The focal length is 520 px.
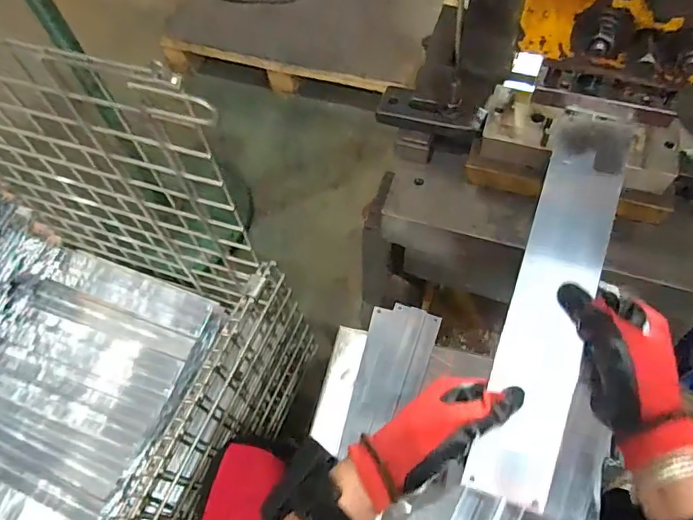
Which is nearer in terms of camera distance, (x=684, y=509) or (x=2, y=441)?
(x=684, y=509)

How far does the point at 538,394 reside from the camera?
408 millimetres

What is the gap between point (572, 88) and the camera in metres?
0.46

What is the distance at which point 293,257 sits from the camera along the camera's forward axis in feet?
4.41

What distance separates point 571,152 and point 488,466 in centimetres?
27.8

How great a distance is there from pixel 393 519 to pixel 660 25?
511 millimetres

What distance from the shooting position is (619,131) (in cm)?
44.2

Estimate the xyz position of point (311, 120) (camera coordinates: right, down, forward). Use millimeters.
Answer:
(-105, -422, 1578)

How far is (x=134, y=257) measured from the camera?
3.184 ft

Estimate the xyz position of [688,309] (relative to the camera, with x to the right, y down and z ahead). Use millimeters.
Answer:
(368, 54, 545)

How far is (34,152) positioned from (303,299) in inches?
25.30

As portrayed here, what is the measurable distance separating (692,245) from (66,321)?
3.521 feet

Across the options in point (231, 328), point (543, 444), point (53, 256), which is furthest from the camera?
point (53, 256)

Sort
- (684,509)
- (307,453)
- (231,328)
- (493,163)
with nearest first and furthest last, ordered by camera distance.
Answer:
(684,509) < (307,453) < (493,163) < (231,328)

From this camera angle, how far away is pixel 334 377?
0.62 m

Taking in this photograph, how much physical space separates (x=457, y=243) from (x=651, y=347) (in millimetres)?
232

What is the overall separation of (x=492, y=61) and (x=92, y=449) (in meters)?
0.91

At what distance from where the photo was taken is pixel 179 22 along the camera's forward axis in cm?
176.2

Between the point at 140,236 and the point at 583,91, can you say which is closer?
the point at 583,91

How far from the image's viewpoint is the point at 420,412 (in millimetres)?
395

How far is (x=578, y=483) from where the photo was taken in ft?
1.79

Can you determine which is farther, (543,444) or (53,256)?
(53,256)

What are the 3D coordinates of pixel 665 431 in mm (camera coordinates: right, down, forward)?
(220, 119, 351)
